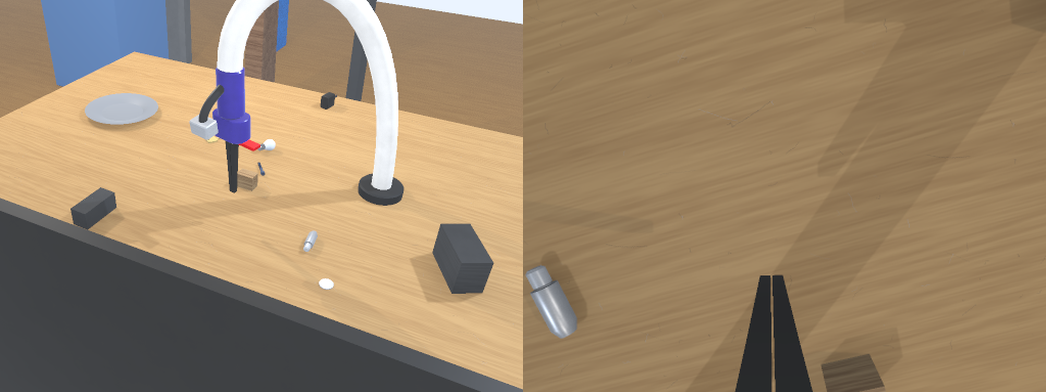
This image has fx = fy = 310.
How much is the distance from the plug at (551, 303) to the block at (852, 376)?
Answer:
205 mm.
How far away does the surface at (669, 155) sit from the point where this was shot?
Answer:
197 mm.
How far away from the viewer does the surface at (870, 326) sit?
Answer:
225 mm.
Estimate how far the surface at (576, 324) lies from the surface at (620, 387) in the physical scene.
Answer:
59 mm.
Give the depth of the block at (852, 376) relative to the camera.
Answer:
211 mm.
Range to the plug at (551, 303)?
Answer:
196 mm.
